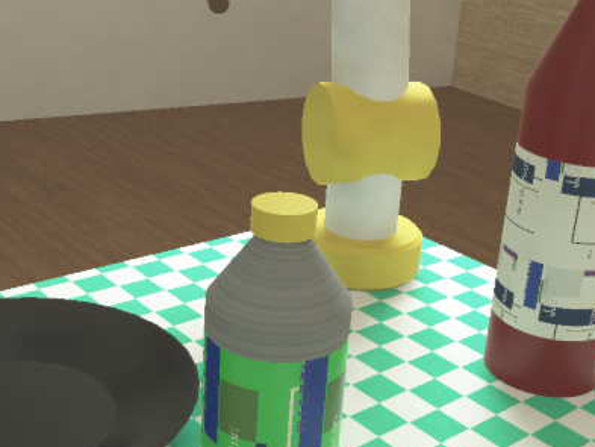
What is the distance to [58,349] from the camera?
0.559m

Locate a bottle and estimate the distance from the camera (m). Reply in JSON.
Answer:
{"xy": [577, 168], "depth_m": 0.503}

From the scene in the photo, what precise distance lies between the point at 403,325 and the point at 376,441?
0.145m

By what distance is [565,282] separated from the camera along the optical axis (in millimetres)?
527

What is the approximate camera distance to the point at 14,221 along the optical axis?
2514 mm

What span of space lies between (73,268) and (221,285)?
6.297ft

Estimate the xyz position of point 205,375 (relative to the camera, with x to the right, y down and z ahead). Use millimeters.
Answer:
(-43, 71, 424)

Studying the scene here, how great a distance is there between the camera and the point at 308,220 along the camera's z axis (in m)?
0.397

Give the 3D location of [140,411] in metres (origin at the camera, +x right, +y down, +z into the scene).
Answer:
(-0.087, 0.104, 0.500)

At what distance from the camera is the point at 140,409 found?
50.1 centimetres

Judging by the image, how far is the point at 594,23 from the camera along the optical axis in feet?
1.615

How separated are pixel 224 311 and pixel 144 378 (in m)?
0.148

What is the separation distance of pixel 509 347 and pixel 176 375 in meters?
0.206

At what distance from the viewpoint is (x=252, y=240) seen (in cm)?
40.9

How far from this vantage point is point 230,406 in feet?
1.346
